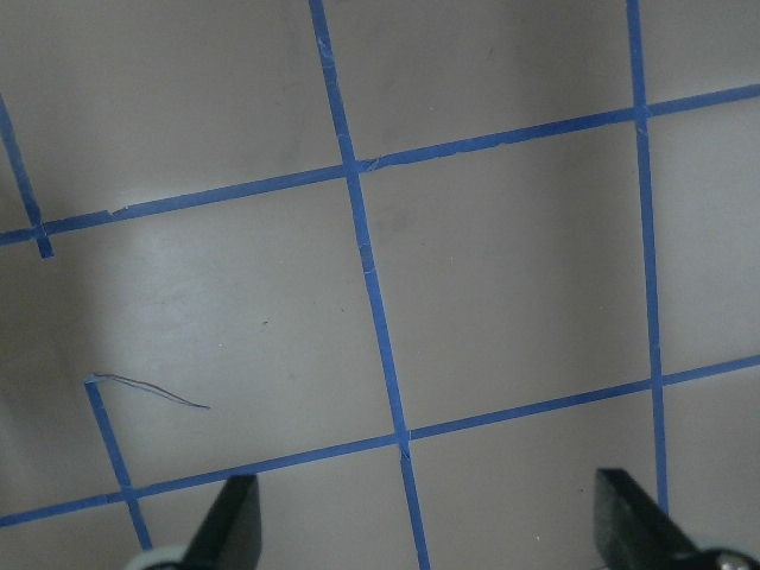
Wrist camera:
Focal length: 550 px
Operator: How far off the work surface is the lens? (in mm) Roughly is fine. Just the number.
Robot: 447
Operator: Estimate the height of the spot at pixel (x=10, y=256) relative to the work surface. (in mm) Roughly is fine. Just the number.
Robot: 0
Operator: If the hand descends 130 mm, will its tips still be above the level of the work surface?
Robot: Yes.
